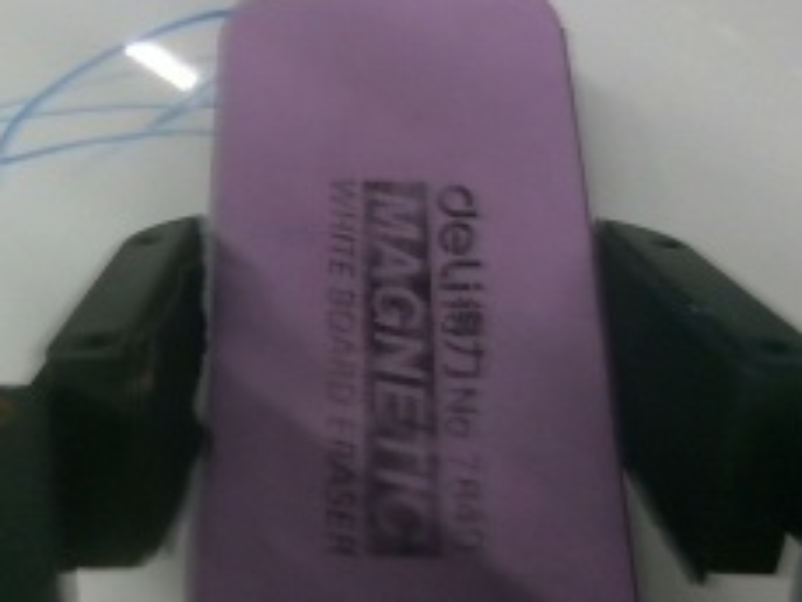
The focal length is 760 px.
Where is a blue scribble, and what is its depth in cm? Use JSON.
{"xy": [8, 113], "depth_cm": 14.1}
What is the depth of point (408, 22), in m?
0.09
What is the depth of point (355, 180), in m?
0.09
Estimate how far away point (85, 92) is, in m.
0.14
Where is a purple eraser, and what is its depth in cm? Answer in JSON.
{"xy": [411, 530], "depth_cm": 7.6}
